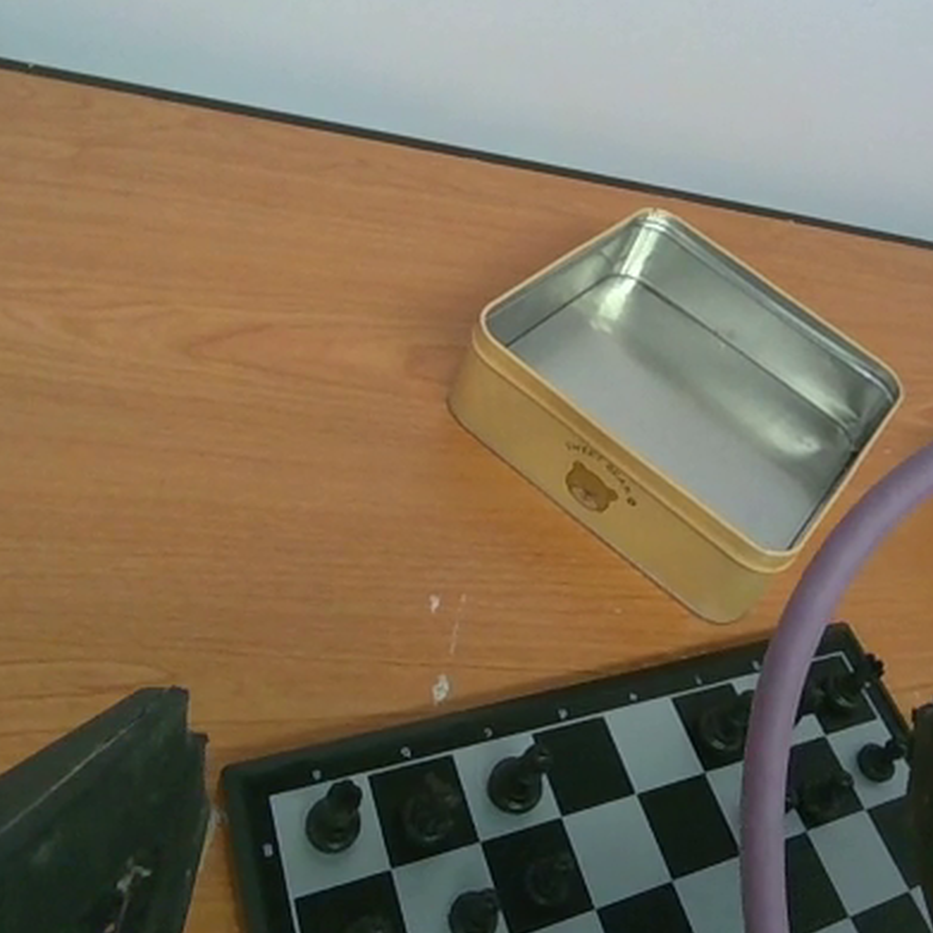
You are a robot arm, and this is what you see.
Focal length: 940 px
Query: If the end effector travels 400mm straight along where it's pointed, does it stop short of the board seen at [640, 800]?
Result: no
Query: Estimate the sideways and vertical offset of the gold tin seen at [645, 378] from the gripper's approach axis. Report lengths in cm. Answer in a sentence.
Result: The sideways and vertical offset from the gripper's axis to the gold tin seen at [645, 378] is 5.0cm to the right and 13.3cm down.
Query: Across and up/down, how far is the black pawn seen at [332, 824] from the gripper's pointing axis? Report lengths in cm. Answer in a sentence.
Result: Aligning the claw with the black pawn seen at [332, 824] in gripper coordinates takes 7.0cm to the left and 16.9cm down.
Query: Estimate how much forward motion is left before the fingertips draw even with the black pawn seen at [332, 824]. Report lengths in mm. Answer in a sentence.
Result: In the gripper's forward direction, the gap from the tips to the black pawn seen at [332, 824] measures 138mm.
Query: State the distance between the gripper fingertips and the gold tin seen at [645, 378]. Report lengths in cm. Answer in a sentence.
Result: From the fingertips, the distance to the gold tin seen at [645, 378] comes to 44.1cm.
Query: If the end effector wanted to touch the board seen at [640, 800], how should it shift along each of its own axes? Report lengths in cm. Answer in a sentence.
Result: In the end effector's own frame, reaching the board seen at [640, 800] takes a move of 3.1cm to the right, 20.3cm down and 18.1cm forward.
